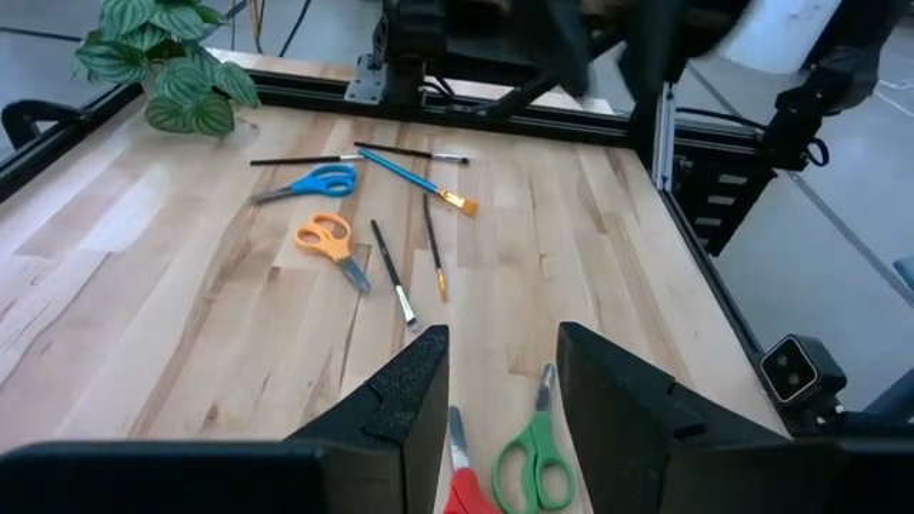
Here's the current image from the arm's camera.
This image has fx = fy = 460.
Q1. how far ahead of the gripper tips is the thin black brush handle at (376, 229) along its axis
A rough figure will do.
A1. 0.37 m.

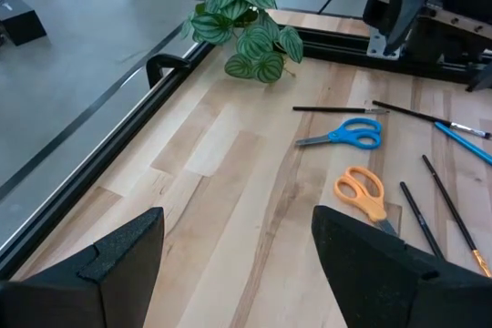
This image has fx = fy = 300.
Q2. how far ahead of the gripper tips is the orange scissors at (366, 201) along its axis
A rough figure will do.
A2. 0.20 m.

